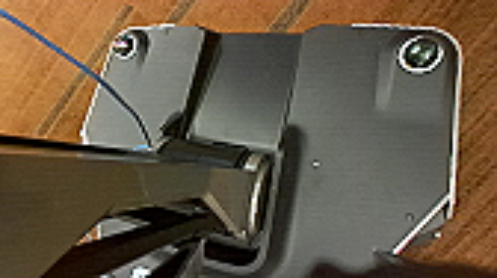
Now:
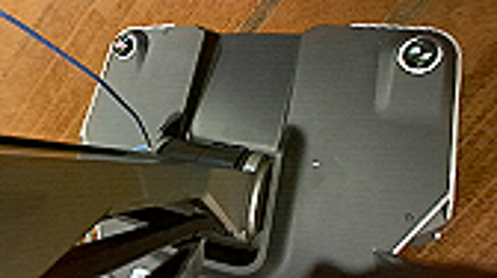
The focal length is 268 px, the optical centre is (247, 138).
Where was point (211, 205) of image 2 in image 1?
[212, 205]
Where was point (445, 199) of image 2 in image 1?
[445, 199]
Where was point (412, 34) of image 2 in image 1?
[413, 34]
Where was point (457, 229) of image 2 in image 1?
[457, 228]
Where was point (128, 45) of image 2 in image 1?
[128, 45]
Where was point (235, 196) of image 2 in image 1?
[235, 197]
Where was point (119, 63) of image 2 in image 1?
[119, 63]
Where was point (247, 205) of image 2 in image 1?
[247, 205]
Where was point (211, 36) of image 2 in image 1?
[211, 36]
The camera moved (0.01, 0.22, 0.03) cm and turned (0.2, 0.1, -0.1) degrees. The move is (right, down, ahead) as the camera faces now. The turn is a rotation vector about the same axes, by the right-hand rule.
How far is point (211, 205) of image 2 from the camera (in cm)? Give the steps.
Same point in image 1: (212, 205)
Lens distortion: small
Corrected for the turn = (212, 205) rotated by (-0.2, -0.1, 0.1) degrees = (211, 206)
Shift in y = 206 - 205 = 1 px, too small to triangulate
Estimated depth ~ 27.0 cm
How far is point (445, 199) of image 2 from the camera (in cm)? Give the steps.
Same point in image 1: (445, 199)
Lens distortion: small
Corrected for the turn = (445, 199) rotated by (-0.2, -0.1, 0.1) degrees = (444, 200)
Shift in x = 444 - 445 = -1 px, too small to triangulate
Estimated depth ~ 34.9 cm
